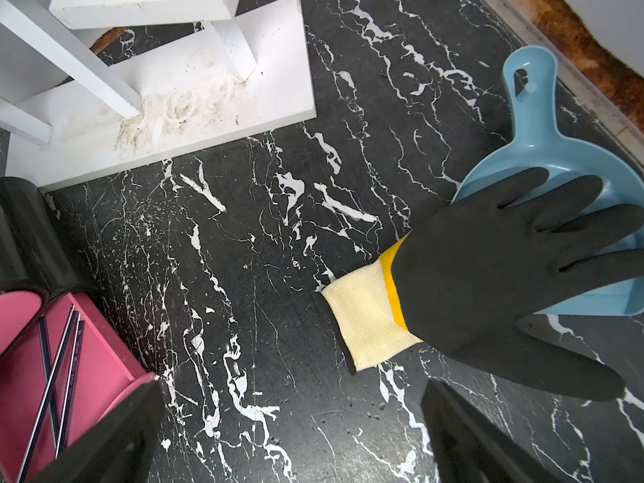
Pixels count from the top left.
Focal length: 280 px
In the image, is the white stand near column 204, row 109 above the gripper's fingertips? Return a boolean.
True.

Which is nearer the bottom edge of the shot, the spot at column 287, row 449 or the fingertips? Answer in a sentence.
The spot at column 287, row 449 is nearer the bottom of the shot than the fingertips.

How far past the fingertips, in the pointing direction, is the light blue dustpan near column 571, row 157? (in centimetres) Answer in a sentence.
The fingertips would draw even with the light blue dustpan near column 571, row 157 after a forward move of 16.5 cm.

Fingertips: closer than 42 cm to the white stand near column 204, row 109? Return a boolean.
true

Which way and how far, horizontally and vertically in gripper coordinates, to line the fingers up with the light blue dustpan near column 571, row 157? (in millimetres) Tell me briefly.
Go 221 mm to the right and 42 mm up.

